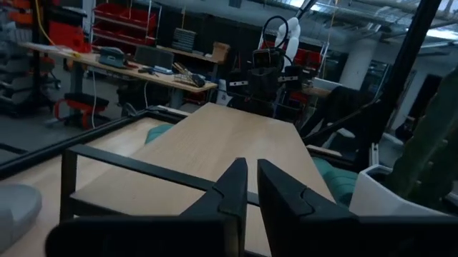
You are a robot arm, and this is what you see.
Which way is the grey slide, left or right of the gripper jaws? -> left
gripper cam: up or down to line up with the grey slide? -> down
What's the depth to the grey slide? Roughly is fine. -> 29 centimetres
